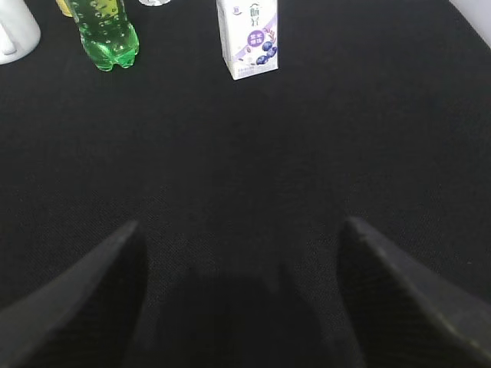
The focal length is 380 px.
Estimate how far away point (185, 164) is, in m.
0.344
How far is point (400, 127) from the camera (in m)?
0.358
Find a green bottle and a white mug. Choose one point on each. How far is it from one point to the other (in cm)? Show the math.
Green bottle: at (108, 34), depth ≈ 39.9 cm
White mug: at (19, 28), depth ≈ 42.6 cm
Difference across the image ≈ 11.1 cm
Depth difference = 42.6 − 39.9 = 2.7 cm
Straight-line distance = √(difference across the image² + depth difference²) = √(11.1² + 2.7²) = 11.4 cm
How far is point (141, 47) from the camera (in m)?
0.454
